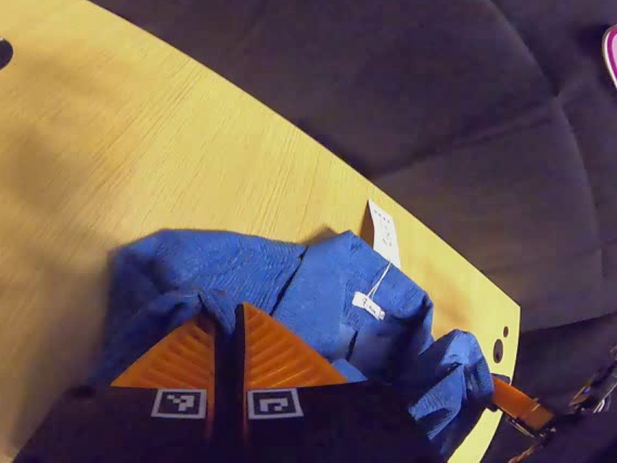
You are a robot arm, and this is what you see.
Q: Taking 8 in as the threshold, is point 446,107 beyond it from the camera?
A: Yep.
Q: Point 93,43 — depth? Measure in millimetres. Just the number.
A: 243
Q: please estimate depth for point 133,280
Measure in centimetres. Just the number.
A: 20.5
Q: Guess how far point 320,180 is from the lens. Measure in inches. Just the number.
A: 14.6
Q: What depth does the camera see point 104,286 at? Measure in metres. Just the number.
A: 0.201
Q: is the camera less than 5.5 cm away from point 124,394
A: Nope.
